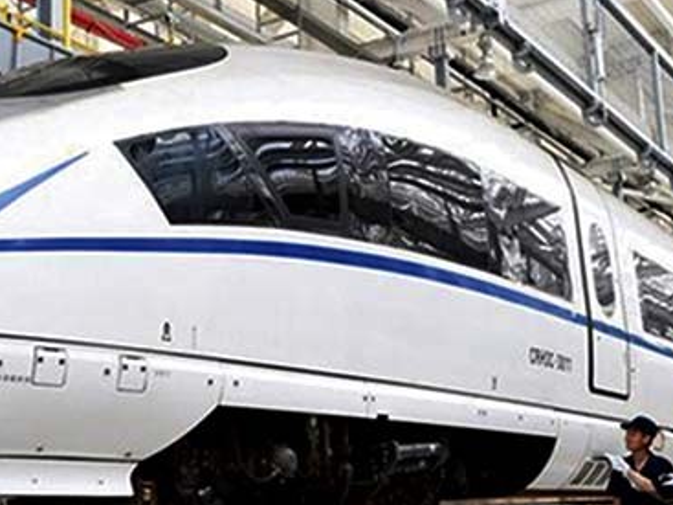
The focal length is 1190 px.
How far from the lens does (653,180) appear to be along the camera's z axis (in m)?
11.7

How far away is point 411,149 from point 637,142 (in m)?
5.77

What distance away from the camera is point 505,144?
676 centimetres

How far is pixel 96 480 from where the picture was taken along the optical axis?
4280 millimetres

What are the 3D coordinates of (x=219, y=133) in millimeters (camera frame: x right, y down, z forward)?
(-462, -463, 4726)

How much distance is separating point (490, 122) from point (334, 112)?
1.72m

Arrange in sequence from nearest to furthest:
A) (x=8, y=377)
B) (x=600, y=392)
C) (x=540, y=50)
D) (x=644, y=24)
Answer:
(x=8, y=377)
(x=600, y=392)
(x=540, y=50)
(x=644, y=24)

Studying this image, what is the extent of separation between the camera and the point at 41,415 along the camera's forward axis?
400cm

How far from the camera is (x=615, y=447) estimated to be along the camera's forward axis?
7422 mm

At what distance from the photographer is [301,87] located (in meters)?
5.26

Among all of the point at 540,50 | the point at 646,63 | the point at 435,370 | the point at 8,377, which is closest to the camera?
the point at 8,377

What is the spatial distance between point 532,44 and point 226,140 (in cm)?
481

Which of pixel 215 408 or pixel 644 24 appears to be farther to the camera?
pixel 644 24

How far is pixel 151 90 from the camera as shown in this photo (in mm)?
4639

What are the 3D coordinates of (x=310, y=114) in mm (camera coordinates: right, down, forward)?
(-112, -582, 5168)

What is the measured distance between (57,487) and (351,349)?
1429mm

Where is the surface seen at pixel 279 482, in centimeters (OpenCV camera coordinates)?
(-24, 97, 501)

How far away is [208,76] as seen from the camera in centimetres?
491

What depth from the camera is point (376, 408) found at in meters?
5.14

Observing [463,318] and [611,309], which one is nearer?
[463,318]

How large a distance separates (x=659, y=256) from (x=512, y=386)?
331 cm

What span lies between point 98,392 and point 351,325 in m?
1.32

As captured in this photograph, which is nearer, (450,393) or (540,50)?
(450,393)
